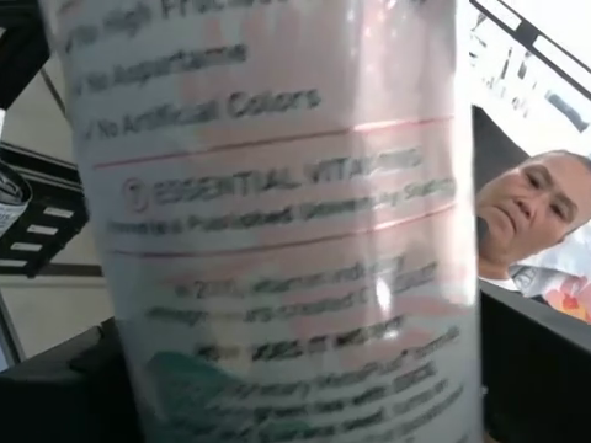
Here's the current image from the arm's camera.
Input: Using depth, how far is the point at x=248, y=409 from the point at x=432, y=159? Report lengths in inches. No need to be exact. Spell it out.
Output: two inches
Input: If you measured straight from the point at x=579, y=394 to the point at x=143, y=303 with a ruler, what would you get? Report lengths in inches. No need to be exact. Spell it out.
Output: three inches
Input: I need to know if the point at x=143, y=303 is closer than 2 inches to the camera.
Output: no
